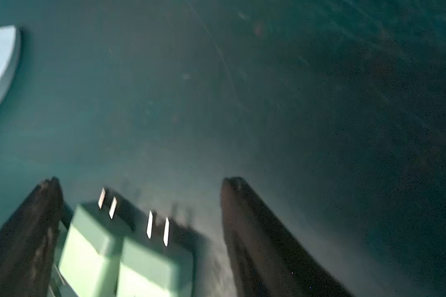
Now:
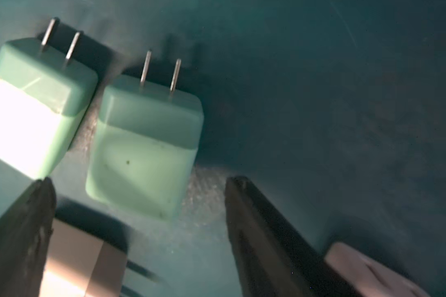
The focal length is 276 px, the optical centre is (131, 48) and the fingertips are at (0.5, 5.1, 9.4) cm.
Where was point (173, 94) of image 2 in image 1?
[166, 247]
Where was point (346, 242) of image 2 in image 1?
out of view
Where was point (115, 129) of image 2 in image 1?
[127, 270]
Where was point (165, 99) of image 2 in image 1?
[161, 250]
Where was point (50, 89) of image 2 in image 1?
[97, 237]
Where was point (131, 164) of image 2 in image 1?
out of view
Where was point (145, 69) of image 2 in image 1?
[149, 226]
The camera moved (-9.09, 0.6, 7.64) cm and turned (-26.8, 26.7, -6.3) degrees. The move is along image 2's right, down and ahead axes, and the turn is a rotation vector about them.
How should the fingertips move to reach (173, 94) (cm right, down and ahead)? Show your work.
Match in image 1: (166, 247)
Lens distortion: small
Corrected for the turn = (166, 247) rotated by (26.8, -26.7, 6.3) degrees = (24, 92)
Disparity in x = 24 - 173 = -149 px
Pixels from centre = 24 - 131 = -107 px
Depth = (focal length * move right - pixels from centre * move ahead) / disparity = (276 * (-9.09) - (-107) * 7.64) / (-149) = (-2508.84 - (-817.48)) / (-149) = -1691.36 / (-149) = 11.4 cm
Right of the camera = (x - centre x) * depth / focal length = (173 - 131) * 11.4 / 276 = 1.7 cm
Down from the camera = (y - centre y) * depth / focal length = (94 - 48) * 11.4 / 276 = 1.9 cm
Offset = (right, down, depth) - fingertips = (1.7, 1.9, 11.4) - (0.5, 5.1, 9.4) = (1.2, -3.2, 2.0) cm
Between the fingers? no
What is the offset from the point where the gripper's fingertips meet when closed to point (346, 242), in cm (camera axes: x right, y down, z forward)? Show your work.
Match in image 1: out of view, so can't triangulate
Estimated depth ~ 12.4 cm
Right of the camera ~ 9.7 cm
Down from the camera ~ 8.2 cm
Offset = (right, down, depth) - fingertips = (9.7, 8.2, 12.4) - (0.5, 5.1, 9.4) = (9.2, 3.1, 3.0) cm
Between the fingers? no
